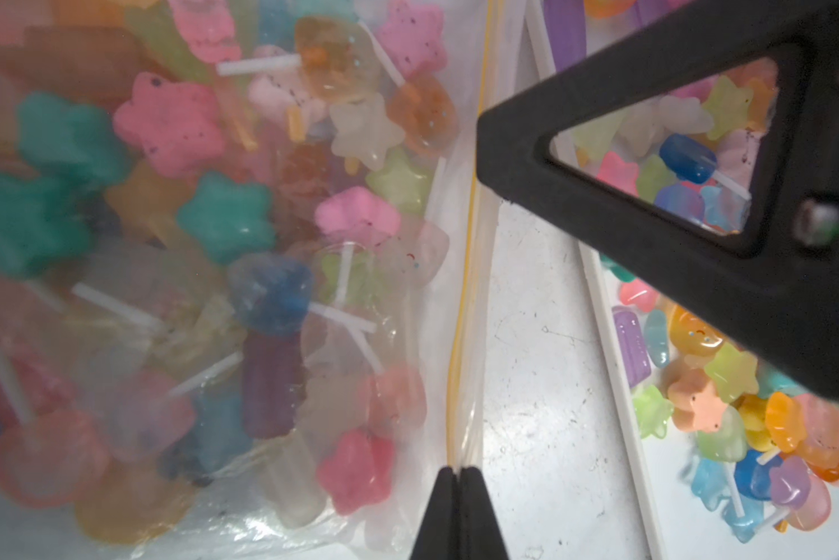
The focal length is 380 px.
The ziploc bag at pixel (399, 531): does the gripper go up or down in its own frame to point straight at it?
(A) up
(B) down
(B) down
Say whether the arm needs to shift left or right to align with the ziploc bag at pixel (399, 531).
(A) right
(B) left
(B) left
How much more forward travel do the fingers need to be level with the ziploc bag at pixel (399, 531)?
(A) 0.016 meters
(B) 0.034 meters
(A) 0.016 meters
